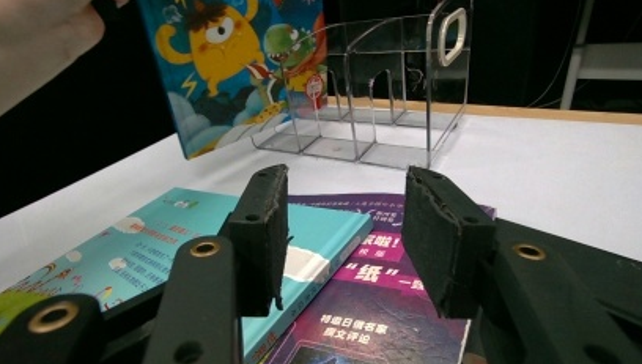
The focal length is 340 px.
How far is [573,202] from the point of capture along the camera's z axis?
0.885 feet

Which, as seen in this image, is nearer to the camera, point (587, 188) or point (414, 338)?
point (414, 338)

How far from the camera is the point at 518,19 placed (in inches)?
53.81

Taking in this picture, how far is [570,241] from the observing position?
7.41 inches

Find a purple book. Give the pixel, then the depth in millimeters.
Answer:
(380, 308), 167 millimeters

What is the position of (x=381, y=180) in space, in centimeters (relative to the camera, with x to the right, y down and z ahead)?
(6.0, -0.2, 34.2)

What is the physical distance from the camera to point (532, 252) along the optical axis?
0.070 meters

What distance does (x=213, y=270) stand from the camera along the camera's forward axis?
6.4 centimetres

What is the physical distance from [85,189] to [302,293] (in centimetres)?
40.7

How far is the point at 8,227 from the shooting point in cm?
39.4

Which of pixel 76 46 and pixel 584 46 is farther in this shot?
pixel 584 46

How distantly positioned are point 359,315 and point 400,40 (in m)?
0.350

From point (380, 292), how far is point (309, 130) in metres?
0.325

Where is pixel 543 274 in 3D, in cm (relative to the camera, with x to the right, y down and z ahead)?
(4.0, 1.7, 6.2)

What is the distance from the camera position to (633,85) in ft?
5.480

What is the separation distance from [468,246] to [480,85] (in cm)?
174.1

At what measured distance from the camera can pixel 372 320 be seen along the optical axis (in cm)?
16.1
